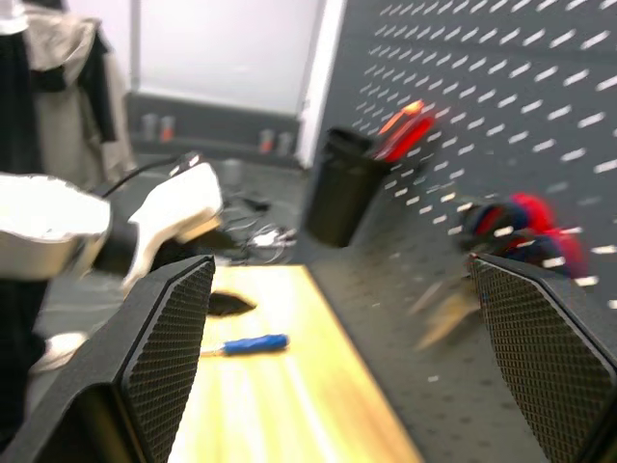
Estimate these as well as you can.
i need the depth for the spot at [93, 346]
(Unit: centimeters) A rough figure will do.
6 cm or so.

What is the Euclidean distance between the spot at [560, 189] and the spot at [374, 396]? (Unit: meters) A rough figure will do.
Estimated: 0.32 m.

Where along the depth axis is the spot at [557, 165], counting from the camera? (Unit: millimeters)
That's 252 mm.

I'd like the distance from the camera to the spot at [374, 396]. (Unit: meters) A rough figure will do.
Close to 0.46 m.

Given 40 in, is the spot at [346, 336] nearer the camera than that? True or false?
True

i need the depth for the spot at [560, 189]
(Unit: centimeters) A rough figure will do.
It's 25 cm away.

